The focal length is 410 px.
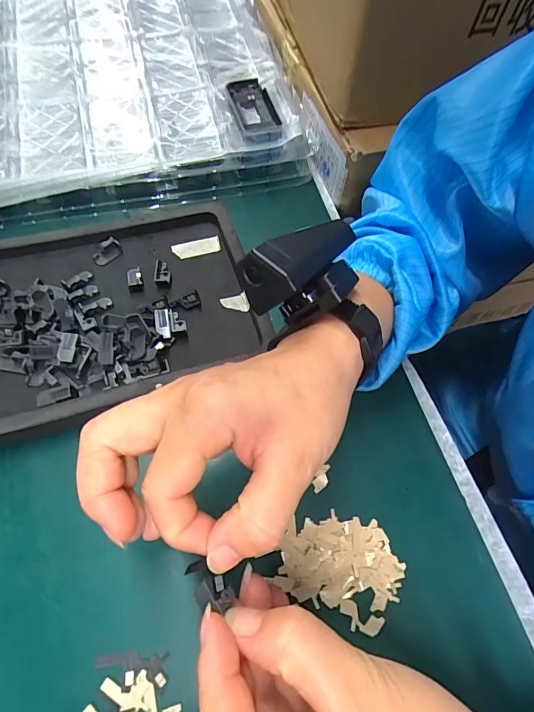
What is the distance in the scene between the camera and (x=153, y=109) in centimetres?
36.4

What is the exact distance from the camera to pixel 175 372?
10.60 inches

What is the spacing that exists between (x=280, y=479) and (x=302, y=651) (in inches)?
2.20

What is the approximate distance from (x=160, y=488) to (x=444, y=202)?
0.25 m

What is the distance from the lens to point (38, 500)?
0.814ft

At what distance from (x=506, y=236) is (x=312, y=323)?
0.16m

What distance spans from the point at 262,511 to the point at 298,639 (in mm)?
42

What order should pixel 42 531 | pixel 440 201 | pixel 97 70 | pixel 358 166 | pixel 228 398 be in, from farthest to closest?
pixel 97 70 → pixel 358 166 → pixel 440 201 → pixel 42 531 → pixel 228 398

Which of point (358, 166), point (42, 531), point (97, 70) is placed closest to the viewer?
point (42, 531)

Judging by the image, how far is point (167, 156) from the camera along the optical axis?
34.5 centimetres

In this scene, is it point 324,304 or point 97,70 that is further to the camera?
point 97,70

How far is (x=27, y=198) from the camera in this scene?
0.32 meters

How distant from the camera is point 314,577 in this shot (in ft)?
0.77

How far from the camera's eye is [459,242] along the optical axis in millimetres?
269

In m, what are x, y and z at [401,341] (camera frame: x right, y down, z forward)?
(0.079, -0.009, 0.242)

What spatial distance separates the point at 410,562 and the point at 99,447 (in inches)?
7.64

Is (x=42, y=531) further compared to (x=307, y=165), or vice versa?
(x=307, y=165)

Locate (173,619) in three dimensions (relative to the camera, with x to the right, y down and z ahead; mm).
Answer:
(-51, 144, 224)

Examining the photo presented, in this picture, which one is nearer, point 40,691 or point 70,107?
point 40,691

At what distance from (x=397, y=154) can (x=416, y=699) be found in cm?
28.8

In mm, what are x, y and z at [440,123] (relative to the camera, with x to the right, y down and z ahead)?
(102, -137, 242)

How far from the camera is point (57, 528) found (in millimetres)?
241

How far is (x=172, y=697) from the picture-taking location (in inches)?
8.22
